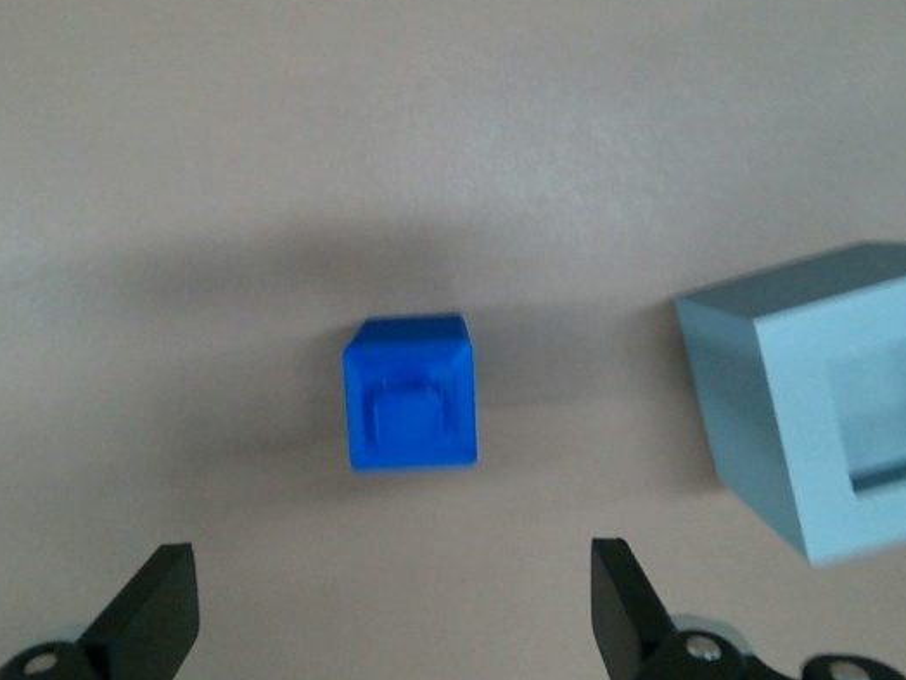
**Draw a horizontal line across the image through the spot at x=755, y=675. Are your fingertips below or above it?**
above

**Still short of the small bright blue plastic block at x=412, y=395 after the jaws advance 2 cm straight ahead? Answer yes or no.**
yes

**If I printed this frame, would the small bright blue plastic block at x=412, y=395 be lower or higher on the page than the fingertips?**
higher

